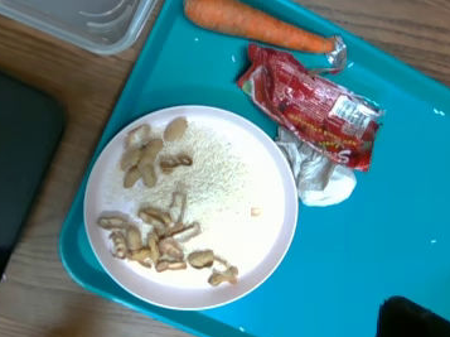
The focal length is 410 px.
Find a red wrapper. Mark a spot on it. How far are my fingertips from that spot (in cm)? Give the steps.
Where the fingertips would meet: at (179, 312), depth ≈ 9.5 cm
Red wrapper: at (324, 114), depth ≈ 35.3 cm
Ahead = object depth - fingertip depth = 35.3 - 9.5 = 25.8 cm
Right of the fingertips ≈ 12.2 cm
Down from the fingertips ≈ -8.0 cm
Straight-line distance = √(ahead² + right² + down²) = √(25.8² + 12.2² + (-8.0)²) = 29.6 cm
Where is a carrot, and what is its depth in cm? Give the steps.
Location: (217, 13)
Edges: (184, 1), (330, 50)
Span in pixels = √((330 - 184)² + (50 - 1)²) = 154 px
Real span ≈ 12.7 cm
Distance = focal length · real span / span in pixels = 410 · 12.7 / 154 = 33.8 cm
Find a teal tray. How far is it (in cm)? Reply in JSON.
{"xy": [436, 231], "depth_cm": 39.4}
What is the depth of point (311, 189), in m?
0.345
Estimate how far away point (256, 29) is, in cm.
32.6
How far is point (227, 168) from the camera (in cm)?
36.3
